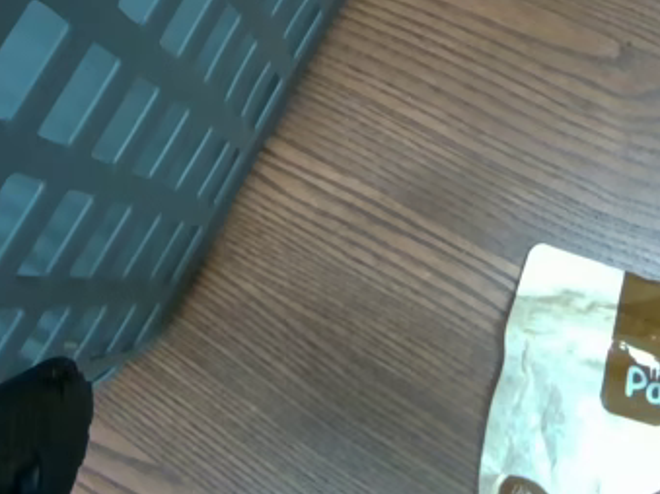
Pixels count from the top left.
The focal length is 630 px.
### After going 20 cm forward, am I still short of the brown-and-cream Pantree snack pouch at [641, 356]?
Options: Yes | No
No

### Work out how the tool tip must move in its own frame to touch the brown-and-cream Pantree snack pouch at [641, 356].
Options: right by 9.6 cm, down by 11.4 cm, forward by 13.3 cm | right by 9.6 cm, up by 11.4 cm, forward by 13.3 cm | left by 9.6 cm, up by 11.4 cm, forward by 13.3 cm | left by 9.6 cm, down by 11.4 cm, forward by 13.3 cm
right by 9.6 cm, down by 11.4 cm, forward by 13.3 cm

